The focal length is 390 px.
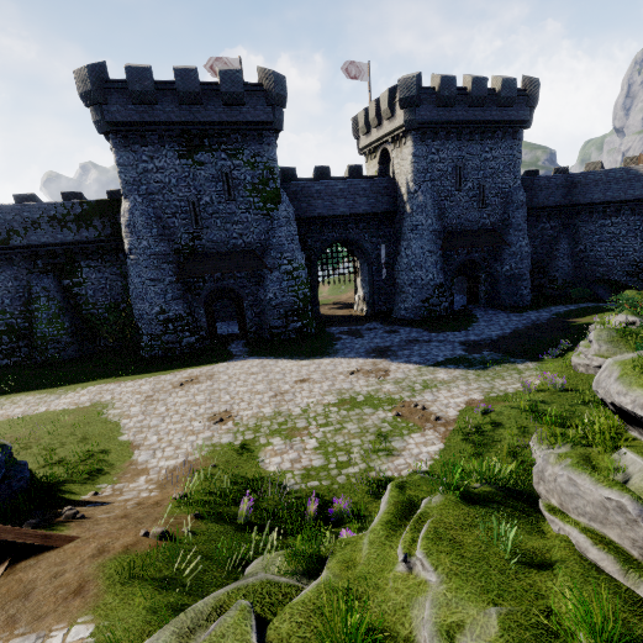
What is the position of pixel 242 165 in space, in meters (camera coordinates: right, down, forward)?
(-5.12, -10.16, 27.01)

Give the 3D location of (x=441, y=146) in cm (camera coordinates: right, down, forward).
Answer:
(907, -1310, 3006)

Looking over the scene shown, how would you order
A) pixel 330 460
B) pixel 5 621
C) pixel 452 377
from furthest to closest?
pixel 452 377, pixel 330 460, pixel 5 621

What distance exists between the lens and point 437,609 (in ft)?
14.8

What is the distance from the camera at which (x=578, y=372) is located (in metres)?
16.2

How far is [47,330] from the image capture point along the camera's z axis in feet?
89.7

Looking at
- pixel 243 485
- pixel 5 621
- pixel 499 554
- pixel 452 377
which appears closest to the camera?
pixel 499 554

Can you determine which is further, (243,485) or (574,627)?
(243,485)

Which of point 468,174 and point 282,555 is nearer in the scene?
point 282,555

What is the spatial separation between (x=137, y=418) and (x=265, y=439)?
640 cm

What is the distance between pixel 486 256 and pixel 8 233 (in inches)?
1359

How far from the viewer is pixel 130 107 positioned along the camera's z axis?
24481 millimetres

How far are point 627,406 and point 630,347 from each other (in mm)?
7538

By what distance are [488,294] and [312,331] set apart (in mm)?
15931

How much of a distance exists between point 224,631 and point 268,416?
11.2 metres

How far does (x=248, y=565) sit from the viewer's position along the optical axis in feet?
25.6

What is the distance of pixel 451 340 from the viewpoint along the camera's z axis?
2496 cm

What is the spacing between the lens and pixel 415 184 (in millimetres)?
30221

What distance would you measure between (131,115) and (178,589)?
26.1 metres

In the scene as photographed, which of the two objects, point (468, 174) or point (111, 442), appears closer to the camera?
point (111, 442)

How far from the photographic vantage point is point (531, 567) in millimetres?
5129

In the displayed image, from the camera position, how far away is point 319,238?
107ft

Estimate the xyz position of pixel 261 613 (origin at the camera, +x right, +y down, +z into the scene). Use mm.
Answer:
(-840, 4098, 5343)
